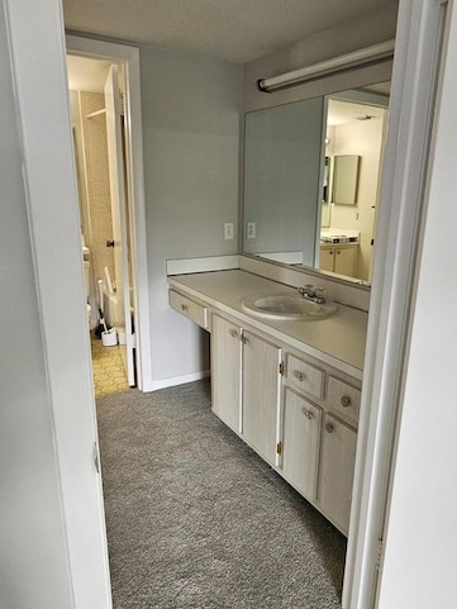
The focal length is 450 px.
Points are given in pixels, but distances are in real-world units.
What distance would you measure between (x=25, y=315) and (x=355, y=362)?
3.80ft

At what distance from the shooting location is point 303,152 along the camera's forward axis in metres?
2.74

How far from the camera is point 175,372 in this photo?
3.42 meters

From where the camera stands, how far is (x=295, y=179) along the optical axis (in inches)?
111

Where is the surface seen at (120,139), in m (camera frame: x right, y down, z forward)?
(-0.70, -1.08, 3.06)

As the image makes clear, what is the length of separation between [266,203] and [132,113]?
102 centimetres

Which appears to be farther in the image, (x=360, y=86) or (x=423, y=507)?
(x=360, y=86)

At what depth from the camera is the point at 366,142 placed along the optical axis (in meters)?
2.13

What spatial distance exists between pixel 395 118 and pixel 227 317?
56.1 inches

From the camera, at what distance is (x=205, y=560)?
1.82 meters

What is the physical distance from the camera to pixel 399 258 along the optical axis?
1.20 m

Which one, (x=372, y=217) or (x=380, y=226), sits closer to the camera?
(x=380, y=226)

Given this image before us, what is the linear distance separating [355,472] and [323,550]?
0.64 metres

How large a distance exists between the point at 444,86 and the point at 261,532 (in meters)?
1.81

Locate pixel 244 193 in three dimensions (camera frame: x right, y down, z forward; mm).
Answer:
(132, -807, 3323)

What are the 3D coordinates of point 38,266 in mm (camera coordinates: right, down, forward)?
(-309, -61, 765)

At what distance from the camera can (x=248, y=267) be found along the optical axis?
3348 millimetres

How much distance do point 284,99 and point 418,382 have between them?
2210mm

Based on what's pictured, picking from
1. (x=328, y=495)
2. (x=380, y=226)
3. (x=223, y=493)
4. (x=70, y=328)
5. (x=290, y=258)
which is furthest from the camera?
(x=290, y=258)

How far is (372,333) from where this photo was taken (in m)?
1.31

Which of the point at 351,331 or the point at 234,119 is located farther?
the point at 234,119

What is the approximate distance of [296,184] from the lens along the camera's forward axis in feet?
9.22

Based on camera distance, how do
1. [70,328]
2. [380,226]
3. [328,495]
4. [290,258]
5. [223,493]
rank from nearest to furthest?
1. [70,328]
2. [380,226]
3. [328,495]
4. [223,493]
5. [290,258]
